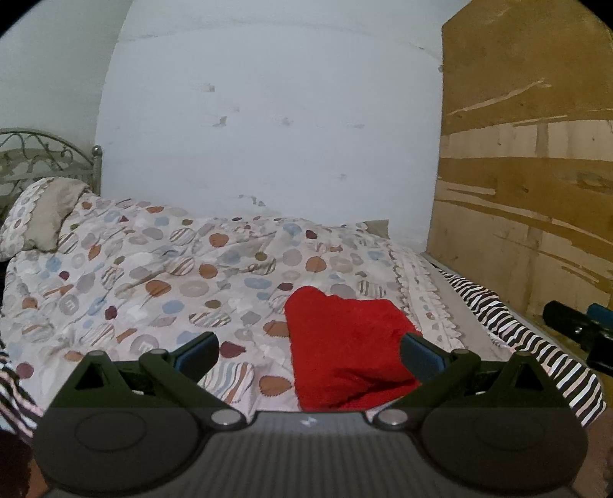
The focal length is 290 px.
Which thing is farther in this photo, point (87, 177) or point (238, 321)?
point (87, 177)

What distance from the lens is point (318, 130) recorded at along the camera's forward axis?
1522mm

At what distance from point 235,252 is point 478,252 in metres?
1.08

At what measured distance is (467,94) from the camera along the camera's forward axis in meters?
1.16

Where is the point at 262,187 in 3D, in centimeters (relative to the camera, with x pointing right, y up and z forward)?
(-27.1, 45.3, 159.8)

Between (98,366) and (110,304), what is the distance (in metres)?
0.57

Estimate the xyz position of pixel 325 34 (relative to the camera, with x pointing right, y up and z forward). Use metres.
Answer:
(0.103, 1.439, 1.340)

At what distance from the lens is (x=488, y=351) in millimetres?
487

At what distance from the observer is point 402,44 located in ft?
4.45

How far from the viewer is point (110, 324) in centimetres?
46.5

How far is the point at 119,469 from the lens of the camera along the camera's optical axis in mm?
33

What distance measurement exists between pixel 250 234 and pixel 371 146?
1.10 meters

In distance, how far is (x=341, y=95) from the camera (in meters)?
1.47

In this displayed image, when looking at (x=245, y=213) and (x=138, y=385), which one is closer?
(x=138, y=385)

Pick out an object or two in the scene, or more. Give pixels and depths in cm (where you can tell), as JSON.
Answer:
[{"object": "white wall", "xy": [268, 115], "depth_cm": 148.2}, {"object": "zebra-striped sheet", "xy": [510, 326], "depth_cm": 62.6}, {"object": "cardboard panel", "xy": [529, 172], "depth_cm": 80.8}, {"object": "spotted bedspread", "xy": [161, 276], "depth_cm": 61.3}, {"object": "metal headboard", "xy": [46, 157]}, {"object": "small red garment", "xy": [347, 347]}]

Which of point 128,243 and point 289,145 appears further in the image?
point 289,145

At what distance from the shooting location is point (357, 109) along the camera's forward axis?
4.903ft

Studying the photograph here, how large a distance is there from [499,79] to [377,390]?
55.24 inches
